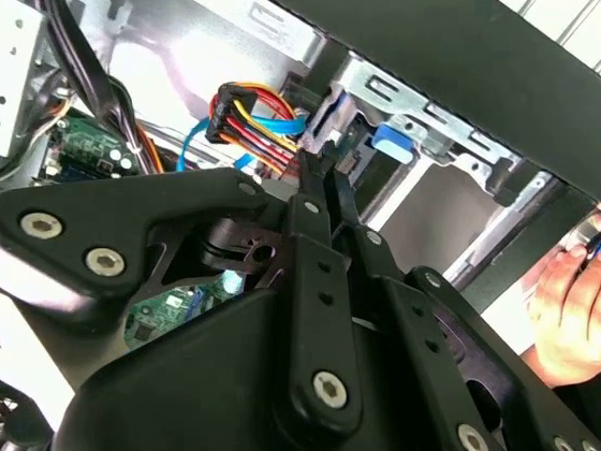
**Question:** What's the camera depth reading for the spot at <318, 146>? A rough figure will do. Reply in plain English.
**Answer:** I'd estimate 20 centimeters.

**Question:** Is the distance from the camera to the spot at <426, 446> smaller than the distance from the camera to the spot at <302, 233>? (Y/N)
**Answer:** Y.

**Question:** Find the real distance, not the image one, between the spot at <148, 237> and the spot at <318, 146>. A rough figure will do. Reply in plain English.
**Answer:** About 13 centimeters, straight-line.

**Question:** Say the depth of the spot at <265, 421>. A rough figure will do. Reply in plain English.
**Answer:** It's 6 centimeters away.

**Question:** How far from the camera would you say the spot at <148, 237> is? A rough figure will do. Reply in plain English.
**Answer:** Somewhere near 8 centimeters.

